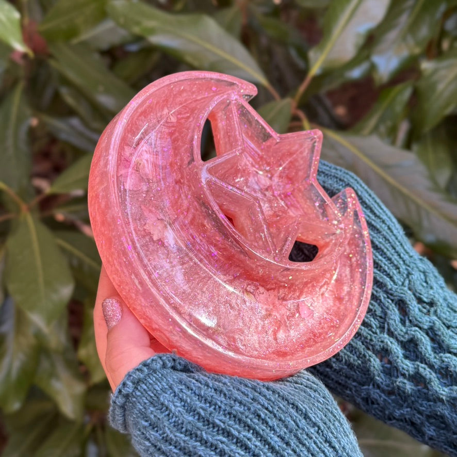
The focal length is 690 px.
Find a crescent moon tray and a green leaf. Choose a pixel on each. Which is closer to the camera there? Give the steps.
Crescent moon tray: at (227, 230), depth ≈ 33.9 cm
Green leaf: at (37, 271), depth ≈ 45.5 cm
Compare the depths: 33.9 < 45.5
Closer: crescent moon tray
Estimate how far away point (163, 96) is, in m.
0.349
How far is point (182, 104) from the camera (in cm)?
35.9
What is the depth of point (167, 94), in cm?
35.1
